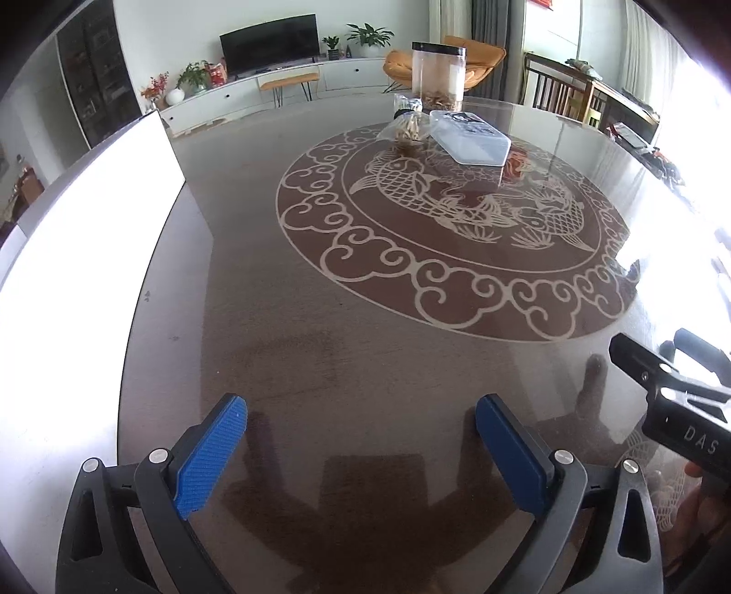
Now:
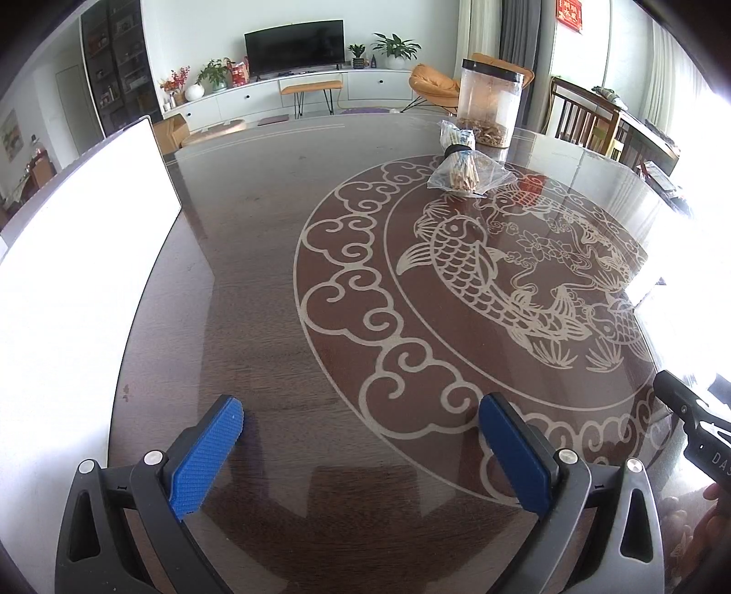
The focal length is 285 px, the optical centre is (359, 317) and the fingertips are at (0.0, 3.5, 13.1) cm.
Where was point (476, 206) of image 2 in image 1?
[419, 151]
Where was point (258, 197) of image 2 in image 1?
[242, 166]
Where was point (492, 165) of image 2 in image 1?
[429, 120]
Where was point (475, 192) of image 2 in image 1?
[415, 140]
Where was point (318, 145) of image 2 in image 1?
[294, 126]
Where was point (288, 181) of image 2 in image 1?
[270, 152]
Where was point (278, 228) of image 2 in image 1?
[261, 181]
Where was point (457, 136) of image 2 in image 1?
[405, 103]
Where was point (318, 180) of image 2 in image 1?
[292, 149]
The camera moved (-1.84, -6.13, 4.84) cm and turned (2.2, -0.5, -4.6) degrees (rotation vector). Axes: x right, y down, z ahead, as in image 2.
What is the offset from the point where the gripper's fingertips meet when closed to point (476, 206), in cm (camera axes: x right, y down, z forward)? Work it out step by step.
Match in image 1: (419, 151)
Lens distortion: noticeable, but triangulation still works here
With the camera's turn undone = (419, 151) rotated by (-2.2, 0.5, 4.6) degrees = (433, 170)
Shift in x = 433 - 476 = -43 px
Pixels from centre = 433 - 359 = 74 px
Depth = (focal length * move right - pixels from centre * move ahead) / shift = (285 * (-1.84) - 74 * 4.84) / (-43) = (-524.4 - 358.16) / (-43) = -882.56 / (-43) = 20.5 cm
Right of the camera ~ 9.6 cm
Down from the camera ~ -9.1 cm
Offset = (right, down, depth) - fingertips = (9.6, -9.1, 20.5) - (0.0, 3.5, 13.1) = (9.6, -12.6, 7.4) cm
Between the fingers? no
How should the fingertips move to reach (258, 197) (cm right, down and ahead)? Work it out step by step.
Match in image 1: (242, 166)
Lens distortion: too large to triangulate
Depth by eye ~ 20.8 cm
Right of the camera ~ -8.2 cm
Down from the camera ~ -9.9 cm
Offset = (right, down, depth) - fingertips = (-8.2, -9.9, 20.8) - (0.0, 3.5, 13.1) = (-8.2, -13.4, 7.7) cm
Between the fingers? no
